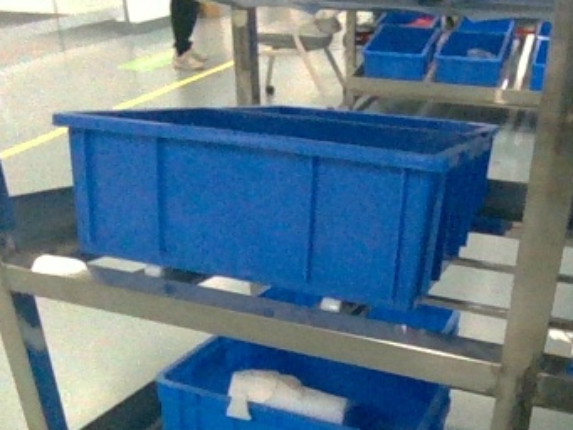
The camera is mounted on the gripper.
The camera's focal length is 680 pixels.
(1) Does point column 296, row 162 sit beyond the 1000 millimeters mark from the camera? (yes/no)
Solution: no
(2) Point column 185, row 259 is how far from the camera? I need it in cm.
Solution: 82.0 centimeters
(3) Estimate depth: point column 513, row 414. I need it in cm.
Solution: 64.1 centimeters
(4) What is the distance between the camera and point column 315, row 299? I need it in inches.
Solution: 34.2 inches
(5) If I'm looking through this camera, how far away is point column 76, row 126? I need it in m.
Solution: 0.837 meters
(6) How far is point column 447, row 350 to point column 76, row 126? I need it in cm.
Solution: 50.0 centimeters
